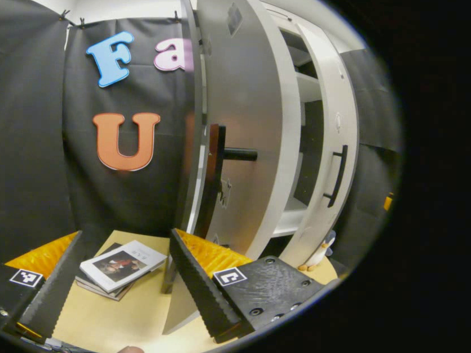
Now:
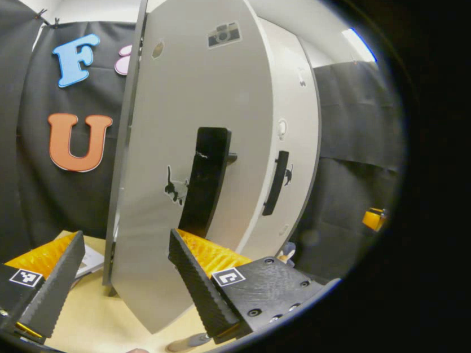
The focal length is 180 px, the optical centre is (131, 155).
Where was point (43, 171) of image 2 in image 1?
[93, 173]
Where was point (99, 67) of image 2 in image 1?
[138, 65]
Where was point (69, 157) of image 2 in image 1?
[119, 156]
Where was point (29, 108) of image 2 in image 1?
[71, 111]
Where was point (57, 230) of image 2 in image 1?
[109, 231]
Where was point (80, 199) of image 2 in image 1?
[132, 198]
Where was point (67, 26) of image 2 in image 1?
[94, 26]
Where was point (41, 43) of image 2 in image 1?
[72, 44]
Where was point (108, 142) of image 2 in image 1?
[158, 139]
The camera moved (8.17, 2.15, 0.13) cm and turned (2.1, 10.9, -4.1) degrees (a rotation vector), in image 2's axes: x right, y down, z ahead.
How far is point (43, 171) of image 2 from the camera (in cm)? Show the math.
Match in image 1: (93, 173)
Lens distortion: too large to triangulate
Depth ≈ 85.5 cm
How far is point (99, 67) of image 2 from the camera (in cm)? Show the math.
Match in image 1: (138, 65)
Lens distortion: too large to triangulate
Depth ≈ 80.2 cm
